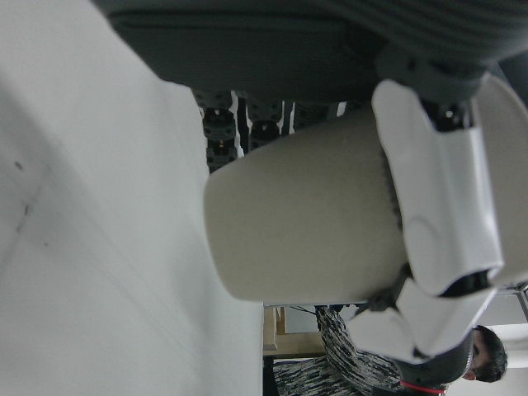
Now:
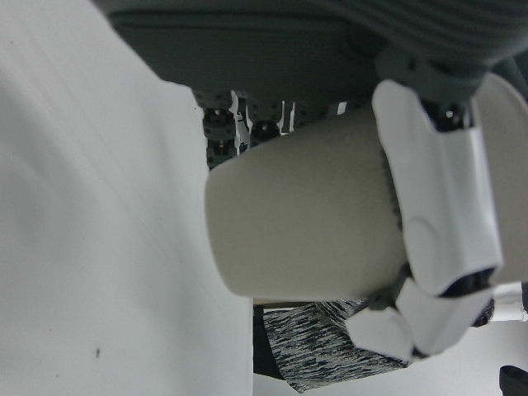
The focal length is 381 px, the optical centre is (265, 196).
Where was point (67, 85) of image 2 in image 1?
[101, 228]
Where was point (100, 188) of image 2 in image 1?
[126, 309]
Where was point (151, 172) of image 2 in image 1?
[169, 272]
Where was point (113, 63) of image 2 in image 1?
[139, 188]
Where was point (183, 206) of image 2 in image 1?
[197, 291]
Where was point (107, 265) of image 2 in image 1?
[131, 379]
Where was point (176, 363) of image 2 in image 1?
out of view
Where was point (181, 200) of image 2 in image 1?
[195, 286]
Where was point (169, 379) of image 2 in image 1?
out of view
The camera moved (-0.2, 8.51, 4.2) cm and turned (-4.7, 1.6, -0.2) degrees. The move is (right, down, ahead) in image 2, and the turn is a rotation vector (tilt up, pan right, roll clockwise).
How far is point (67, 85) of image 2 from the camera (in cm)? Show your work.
In image 1: (101, 228)
Lens distortion: small
Without the rotation = (101, 228) rotated by (4.7, -1.6, 0.2) degrees = (89, 196)
Disparity in y = 196 - 85 = 111 px
Pixels from centre = 196 - 196 = 0 px
Depth = (focal length × move down - pixels from centre × move ahead) / disparity = (381 × 8.51 - 0 × 4.2) / 111 = (3242.31 - 0) / 111 = 3242.31 / 111 = 29.2 cm
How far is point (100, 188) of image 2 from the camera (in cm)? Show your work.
In image 1: (126, 309)
Lens distortion: small
Without the rotation = (126, 309) rotated by (4.7, -1.6, 0.2) degrees = (116, 276)
Disparity in y = 276 - 188 = 88 px
Pixels from centre = 276 - 196 = 80 px
Depth = (focal length × move down - pixels from centre × move ahead) / disparity = (381 × 8.51 - 80 × 4.2) / 88 = (3242.31 - 336) / 88 = 2906.31 / 88 = 33.0 cm
